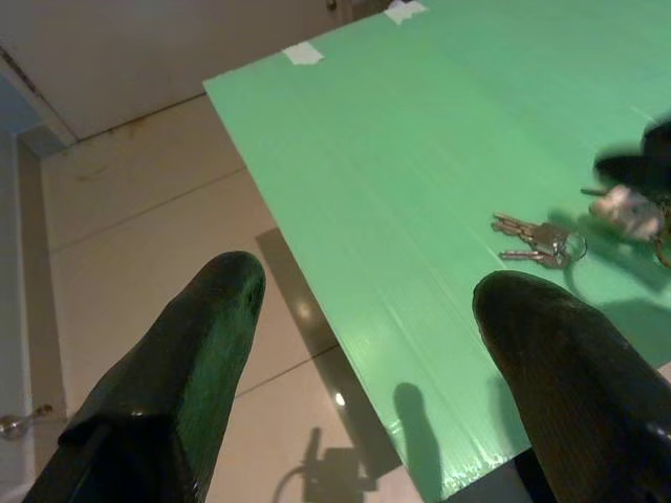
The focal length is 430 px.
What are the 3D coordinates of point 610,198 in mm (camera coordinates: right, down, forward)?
(183, -37, 277)

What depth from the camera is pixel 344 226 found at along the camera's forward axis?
1.051 feet

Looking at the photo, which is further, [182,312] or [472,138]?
[472,138]

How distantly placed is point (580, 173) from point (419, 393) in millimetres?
213

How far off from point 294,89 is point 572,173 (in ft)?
0.893

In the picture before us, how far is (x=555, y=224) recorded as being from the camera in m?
0.295

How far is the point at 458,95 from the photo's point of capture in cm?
39.0

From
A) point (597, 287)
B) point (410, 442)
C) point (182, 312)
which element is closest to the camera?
point (182, 312)

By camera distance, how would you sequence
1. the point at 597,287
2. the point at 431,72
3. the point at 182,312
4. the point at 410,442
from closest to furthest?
the point at 182,312 < the point at 410,442 < the point at 597,287 < the point at 431,72

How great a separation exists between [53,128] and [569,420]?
132.4 centimetres

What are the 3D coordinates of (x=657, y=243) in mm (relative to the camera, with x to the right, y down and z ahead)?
(208, -7, 268)

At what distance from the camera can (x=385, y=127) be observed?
378 millimetres

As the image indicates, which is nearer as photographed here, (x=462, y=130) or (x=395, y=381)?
(x=395, y=381)

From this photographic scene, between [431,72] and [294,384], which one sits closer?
[431,72]

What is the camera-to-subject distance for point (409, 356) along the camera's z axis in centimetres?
25.7

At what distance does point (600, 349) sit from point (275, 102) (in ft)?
1.339

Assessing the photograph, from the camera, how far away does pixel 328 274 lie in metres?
0.298

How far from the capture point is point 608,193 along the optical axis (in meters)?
0.283

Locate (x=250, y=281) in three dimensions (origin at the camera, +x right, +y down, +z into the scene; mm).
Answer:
(-18, 6, 90)

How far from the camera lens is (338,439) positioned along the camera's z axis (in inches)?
28.47

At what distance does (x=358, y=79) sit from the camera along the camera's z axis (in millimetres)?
426

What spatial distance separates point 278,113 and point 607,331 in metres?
0.387

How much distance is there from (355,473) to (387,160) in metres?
0.557
